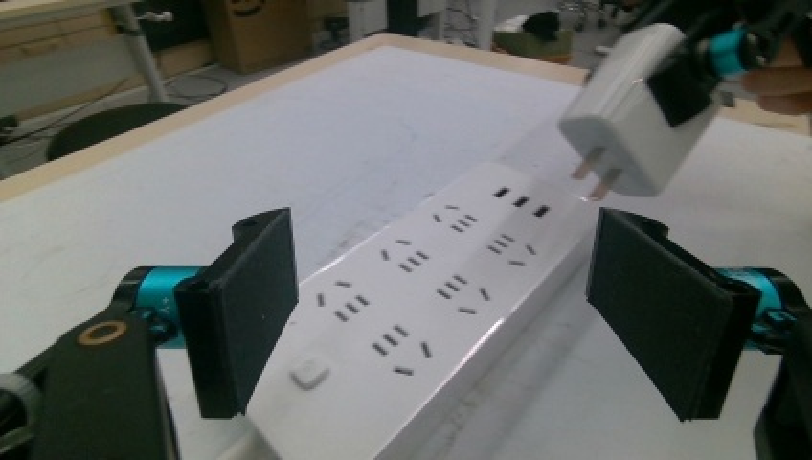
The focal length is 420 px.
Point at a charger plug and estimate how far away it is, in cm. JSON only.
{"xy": [632, 148], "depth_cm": 15.7}
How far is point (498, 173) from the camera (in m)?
0.278
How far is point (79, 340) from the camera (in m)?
0.061
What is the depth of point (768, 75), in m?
0.199
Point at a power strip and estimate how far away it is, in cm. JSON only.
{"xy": [416, 309], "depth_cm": 19.2}
